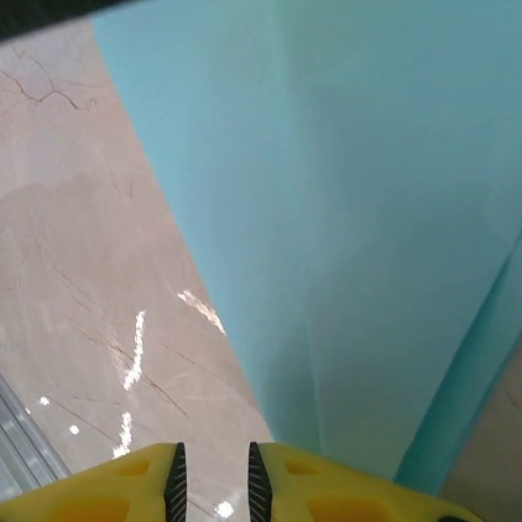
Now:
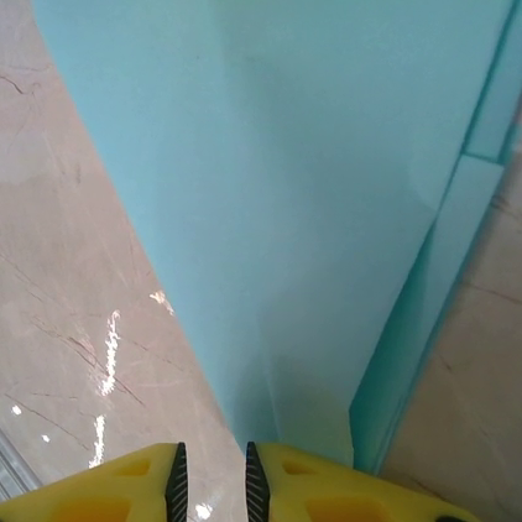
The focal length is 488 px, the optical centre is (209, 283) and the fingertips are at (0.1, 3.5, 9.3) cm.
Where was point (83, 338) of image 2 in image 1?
[127, 346]
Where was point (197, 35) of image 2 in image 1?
[262, 61]
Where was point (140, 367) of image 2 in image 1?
[186, 379]
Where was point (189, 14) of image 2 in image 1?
[255, 40]
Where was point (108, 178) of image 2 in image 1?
[162, 195]
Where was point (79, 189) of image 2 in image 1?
[131, 204]
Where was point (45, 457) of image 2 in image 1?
[82, 458]
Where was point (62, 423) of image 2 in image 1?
[102, 427]
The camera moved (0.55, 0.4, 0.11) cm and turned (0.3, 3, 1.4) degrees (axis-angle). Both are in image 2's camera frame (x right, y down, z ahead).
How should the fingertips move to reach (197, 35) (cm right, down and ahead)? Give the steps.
In image 1: (262, 61)
Lens distortion: small
With the camera's turn undone = (262, 61) rotated by (-0.3, -3, -1.4) degrees = (231, 64)
Disparity in x = 231 − 197 = 34 px
Pixels from centre = 231 − 209 = 22 px
Depth = (focal length × move right − pixels from centre × move ahead) / disparity = (488 × 0.55 − 22 × 0.11) / 34 = (268.4 − 2.42) / 34 = 265.98 / 34 = 7.8 cm
Right of the camera = (x − centre x) × depth / focal length = (197 − 209) × 7.8 / 488 = -0.2 cm
Down from the camera = (y − centre y) × depth / focal length = (35 − 283) × 7.8 / 488 = -4.0 cm
Offset = (right, down, depth) − fingertips = (-0.2, -4.0, 7.8) − (0.1, 3.5, 9.3) = (-0.3, -7.5, -1.5) cm
Would closing now pinch that exact spot? no
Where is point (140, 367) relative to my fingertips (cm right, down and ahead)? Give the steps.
In image 1: (186, 379)
Lens distortion: small
With the camera's turn undone = (186, 379) rotated by (-0.3, -3, -1.4) degrees = (163, 383)
Disparity in x = 163 − 140 = 23 px
Pixels from centre = 163 − 209 = -46 px
Depth = (focal length × move right − pixels from centre × move ahead) / disparity = (488 × 0.55 − (-46) × 0.11) / 23 = (268.4 − (-5.06)) / 23 = 273.46 / 23 = 11.9 cm
Right of the camera = (x − centre x) × depth / focal length = (140 − 209) × 11.9 / 488 = -1.7 cm
Down from the camera = (y − centre y) × depth / focal length = (367 − 283) × 11.9 / 488 = 2.0 cm
Offset = (right, down, depth) − fingertips = (-1.7, 2.0, 11.9) − (0.1, 3.5, 9.3) = (-1.8, -1.5, 2.6) cm
Would closing now pinch that exact spot? no
